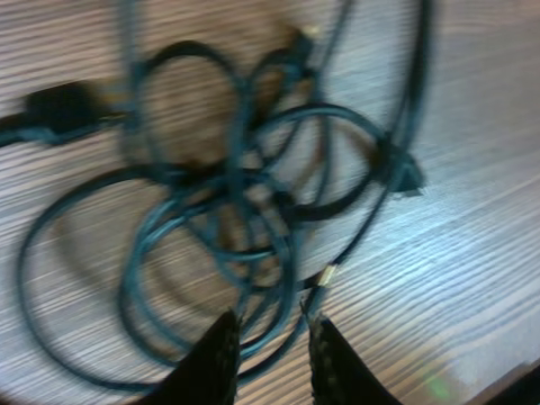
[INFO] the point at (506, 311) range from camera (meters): 0.32
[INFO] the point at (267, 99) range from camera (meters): 0.19
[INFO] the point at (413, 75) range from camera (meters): 0.22
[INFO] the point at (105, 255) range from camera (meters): 0.18
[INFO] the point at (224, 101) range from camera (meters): 0.18
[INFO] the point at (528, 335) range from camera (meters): 0.35
